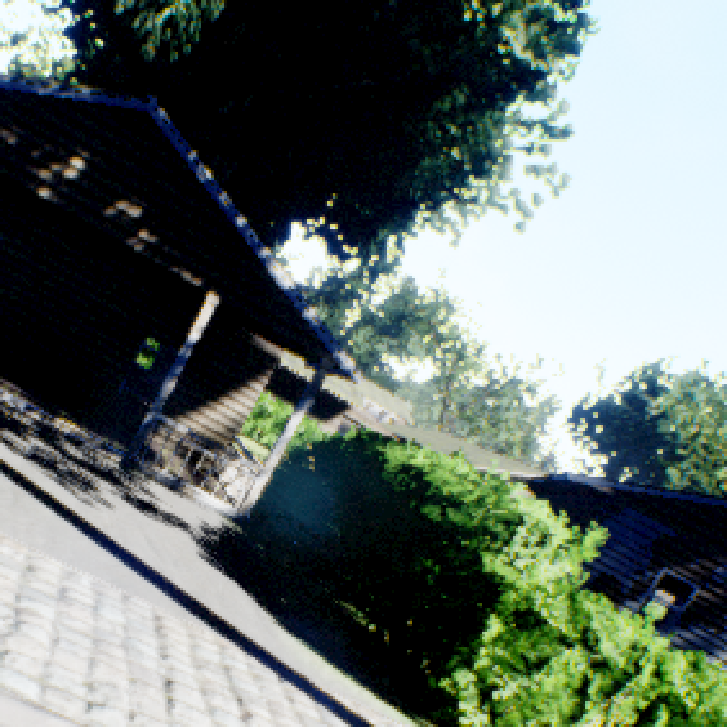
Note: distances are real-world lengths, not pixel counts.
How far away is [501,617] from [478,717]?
1215 millimetres

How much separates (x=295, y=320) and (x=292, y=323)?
0.22 feet

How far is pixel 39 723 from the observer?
4583 millimetres

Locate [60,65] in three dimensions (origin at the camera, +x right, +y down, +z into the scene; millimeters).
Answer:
(-20402, -19325, 57251)

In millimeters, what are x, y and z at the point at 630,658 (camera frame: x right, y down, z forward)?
(3146, 3574, 10094)

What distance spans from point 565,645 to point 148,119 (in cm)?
1109

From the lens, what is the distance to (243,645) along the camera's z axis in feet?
28.1

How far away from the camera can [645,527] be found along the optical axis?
23.3 meters

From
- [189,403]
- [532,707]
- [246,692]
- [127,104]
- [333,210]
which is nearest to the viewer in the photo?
[246,692]

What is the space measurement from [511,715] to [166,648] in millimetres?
4535

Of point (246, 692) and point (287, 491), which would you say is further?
point (287, 491)

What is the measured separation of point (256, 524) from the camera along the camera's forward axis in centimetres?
1713

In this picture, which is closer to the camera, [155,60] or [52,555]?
[52,555]

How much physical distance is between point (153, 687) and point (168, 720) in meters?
0.45

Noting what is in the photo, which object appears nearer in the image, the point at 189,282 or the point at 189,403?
the point at 189,282

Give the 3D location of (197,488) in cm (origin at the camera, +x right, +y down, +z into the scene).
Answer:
(-326, 246, 1581)

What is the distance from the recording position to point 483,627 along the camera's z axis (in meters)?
9.56

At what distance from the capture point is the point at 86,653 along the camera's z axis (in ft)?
19.2

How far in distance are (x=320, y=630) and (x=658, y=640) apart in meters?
4.19

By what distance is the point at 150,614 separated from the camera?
7.79m

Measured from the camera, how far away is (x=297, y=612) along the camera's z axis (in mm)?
11507

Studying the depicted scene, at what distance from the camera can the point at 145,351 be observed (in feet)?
133

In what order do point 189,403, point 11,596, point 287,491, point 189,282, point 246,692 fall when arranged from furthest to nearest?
point 287,491 > point 189,403 > point 189,282 > point 246,692 > point 11,596
